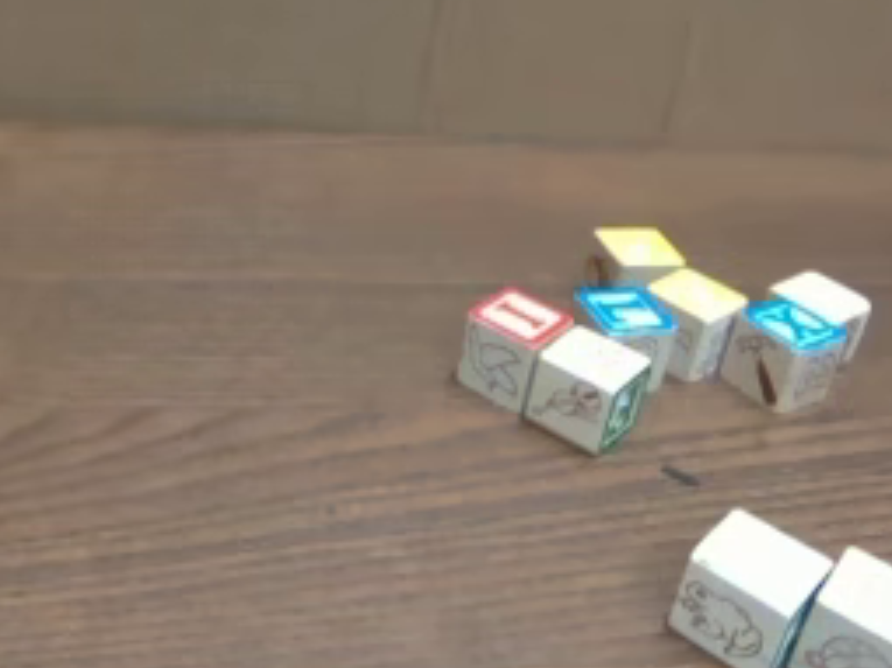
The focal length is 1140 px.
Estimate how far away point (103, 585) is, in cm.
32.8
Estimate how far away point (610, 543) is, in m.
0.362
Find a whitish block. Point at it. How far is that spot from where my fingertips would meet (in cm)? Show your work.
Where the fingertips would meet: pixel (286, 663), depth ≈ 9.5 cm
Whitish block: pixel (757, 571), depth ≈ 31.4 cm
Forward = object depth - fingertip depth = 31.4 - 9.5 = 21.9 cm
Right of the fingertips ≈ 12.9 cm
Down from the fingertips ≈ 5.2 cm
Total distance = √(forward² + right² + down²) = √(21.9² + 12.9² + 5.2²) = 25.9 cm
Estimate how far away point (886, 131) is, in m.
0.672
